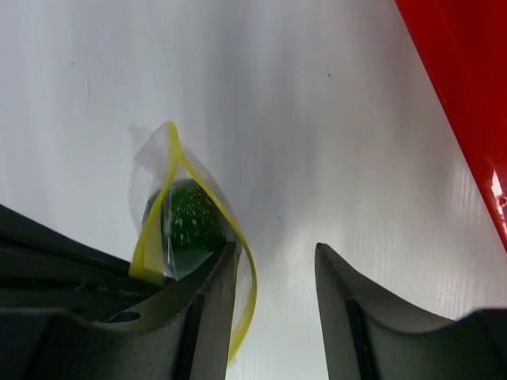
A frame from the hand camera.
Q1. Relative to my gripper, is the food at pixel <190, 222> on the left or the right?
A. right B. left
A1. B. left

